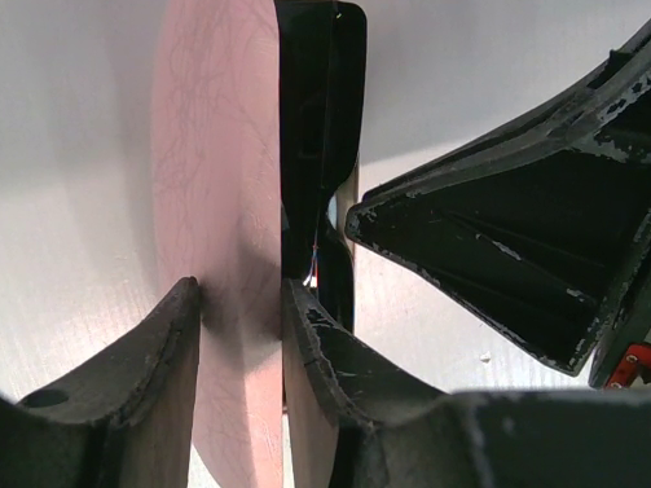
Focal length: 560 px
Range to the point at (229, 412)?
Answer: Approximately 15.1cm.
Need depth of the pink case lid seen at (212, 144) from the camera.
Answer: 13.1cm or so.
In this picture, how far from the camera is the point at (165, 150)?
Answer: Maybe 14.7cm.
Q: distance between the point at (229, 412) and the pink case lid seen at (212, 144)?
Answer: About 7.2cm, straight-line.
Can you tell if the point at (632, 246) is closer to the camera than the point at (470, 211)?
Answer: yep
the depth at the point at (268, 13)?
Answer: I'd estimate 12.3cm.
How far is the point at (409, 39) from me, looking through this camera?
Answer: Around 21.6cm.
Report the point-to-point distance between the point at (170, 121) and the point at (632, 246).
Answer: That's roughly 11.5cm.
